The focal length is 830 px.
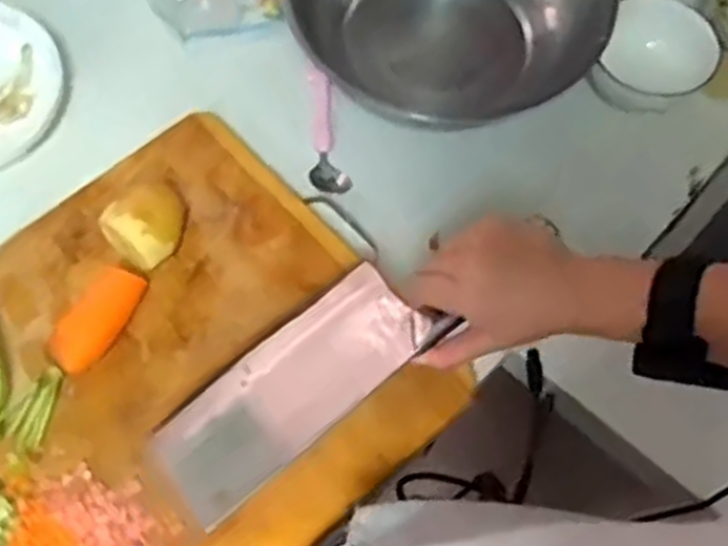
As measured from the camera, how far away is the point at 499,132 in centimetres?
80.9

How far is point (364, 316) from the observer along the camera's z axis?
1.947ft

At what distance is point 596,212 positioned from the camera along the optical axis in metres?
0.812

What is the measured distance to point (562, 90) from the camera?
0.799 metres

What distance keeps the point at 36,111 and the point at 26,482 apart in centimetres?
36.1

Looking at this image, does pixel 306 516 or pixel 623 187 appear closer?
pixel 306 516

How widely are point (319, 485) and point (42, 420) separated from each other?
22.6 cm

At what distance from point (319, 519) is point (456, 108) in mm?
427

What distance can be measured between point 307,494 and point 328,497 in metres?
0.016

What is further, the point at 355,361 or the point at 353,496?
the point at 353,496

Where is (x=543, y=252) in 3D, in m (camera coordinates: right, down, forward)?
(0.113, -0.013, 0.536)

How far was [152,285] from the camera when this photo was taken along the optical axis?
0.700m

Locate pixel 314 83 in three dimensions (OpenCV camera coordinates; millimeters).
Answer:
(-48, -181, 798)

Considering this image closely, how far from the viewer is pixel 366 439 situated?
658mm

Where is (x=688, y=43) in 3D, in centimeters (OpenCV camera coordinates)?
(29.6, -21.0, 79.7)

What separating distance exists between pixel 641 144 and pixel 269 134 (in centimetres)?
35.0

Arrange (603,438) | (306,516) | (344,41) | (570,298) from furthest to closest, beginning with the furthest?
1. (344,41)
2. (603,438)
3. (306,516)
4. (570,298)

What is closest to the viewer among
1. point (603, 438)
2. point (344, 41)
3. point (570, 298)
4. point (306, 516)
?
point (570, 298)

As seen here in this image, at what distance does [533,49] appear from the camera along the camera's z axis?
0.824m

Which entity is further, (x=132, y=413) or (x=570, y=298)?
(x=132, y=413)

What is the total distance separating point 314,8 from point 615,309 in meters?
0.432

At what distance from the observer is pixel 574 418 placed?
73.6 cm

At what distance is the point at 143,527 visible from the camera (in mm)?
599
